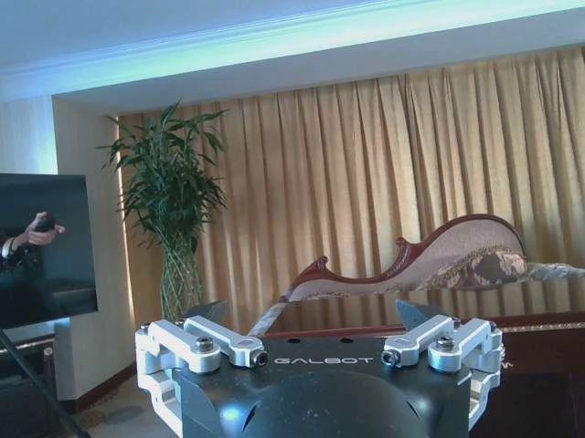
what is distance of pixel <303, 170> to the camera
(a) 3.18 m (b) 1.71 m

a

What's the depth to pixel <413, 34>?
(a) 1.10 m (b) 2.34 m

b

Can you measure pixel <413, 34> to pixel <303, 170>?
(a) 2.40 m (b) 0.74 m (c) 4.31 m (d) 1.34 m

d

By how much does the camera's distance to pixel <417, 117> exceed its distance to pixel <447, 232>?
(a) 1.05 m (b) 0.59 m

b

